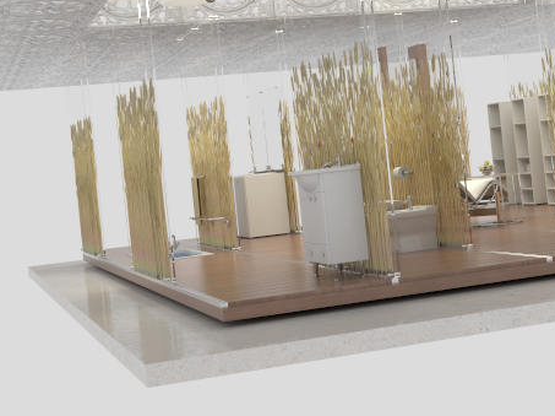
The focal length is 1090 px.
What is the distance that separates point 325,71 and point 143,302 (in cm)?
258

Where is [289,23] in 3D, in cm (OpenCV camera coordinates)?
(10, -157, 921)

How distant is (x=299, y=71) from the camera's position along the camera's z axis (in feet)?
29.9

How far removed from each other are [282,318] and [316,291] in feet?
0.98

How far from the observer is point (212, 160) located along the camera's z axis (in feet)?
40.8

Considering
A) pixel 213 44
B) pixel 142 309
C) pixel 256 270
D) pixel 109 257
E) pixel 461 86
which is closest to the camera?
pixel 142 309

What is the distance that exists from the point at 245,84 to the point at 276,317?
8.21 meters

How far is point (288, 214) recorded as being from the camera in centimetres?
1409

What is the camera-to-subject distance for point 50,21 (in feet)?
40.8

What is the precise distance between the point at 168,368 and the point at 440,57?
4.29 meters

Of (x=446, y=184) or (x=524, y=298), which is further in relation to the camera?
(x=446, y=184)

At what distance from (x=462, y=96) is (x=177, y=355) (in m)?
9.02

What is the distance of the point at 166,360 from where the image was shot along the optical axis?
20.7 feet

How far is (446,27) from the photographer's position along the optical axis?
930cm

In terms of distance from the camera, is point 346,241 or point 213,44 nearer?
point 346,241

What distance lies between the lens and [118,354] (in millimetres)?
7276

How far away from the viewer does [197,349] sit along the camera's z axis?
6577mm

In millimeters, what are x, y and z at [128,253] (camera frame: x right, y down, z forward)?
(-1850, 559, 13566)

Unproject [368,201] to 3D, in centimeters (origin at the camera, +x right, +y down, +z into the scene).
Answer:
(66, -4, 792)

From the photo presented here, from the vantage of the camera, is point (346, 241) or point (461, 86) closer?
point (346, 241)

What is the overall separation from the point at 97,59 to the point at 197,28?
180 inches

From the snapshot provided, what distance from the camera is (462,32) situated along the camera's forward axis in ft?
59.3

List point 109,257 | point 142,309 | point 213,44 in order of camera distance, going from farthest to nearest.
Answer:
1. point 109,257
2. point 213,44
3. point 142,309
